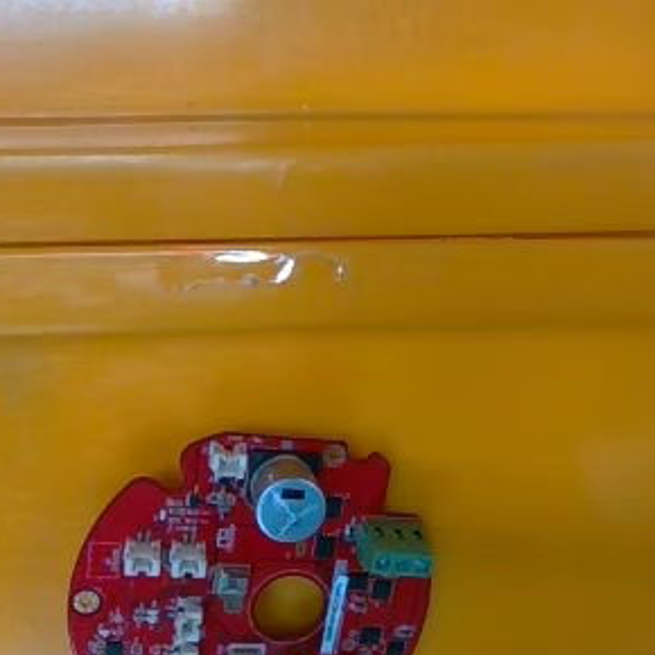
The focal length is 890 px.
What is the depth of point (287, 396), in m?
0.22
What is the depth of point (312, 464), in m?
0.22
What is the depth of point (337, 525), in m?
0.22
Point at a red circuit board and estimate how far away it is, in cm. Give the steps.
Pixel: (118, 633)
Endpoints: (76, 652), (356, 555)
Size in the image = √((356 - 76)² + (652 - 555)²) = 296 px
True size ≈ 7.4 cm
Distance = focal length · true size / size in the image = 890 · 7.4 / 296 = 22.2 cm
